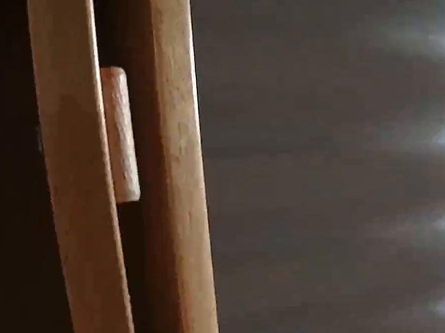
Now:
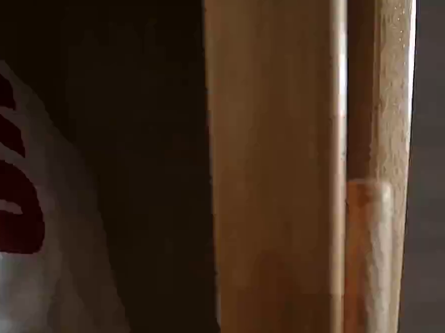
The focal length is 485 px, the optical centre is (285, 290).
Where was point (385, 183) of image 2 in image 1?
[172, 90]
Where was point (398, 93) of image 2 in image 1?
[175, 7]
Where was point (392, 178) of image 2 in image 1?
[179, 87]
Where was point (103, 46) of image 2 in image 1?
out of view
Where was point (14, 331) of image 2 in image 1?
out of view
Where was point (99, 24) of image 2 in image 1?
out of view
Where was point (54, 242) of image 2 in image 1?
out of view
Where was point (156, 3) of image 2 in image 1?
out of view
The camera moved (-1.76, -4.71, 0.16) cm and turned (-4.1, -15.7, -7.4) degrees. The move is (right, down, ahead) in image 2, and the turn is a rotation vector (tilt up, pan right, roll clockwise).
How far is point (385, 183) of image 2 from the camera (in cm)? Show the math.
Same point in image 1: (172, 90)
Lens distortion: too large to triangulate
Estimated depth ~ 16.1 cm
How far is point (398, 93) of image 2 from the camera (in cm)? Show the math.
Same point in image 1: (175, 7)
Lens distortion: too large to triangulate
Estimated depth ~ 15.3 cm
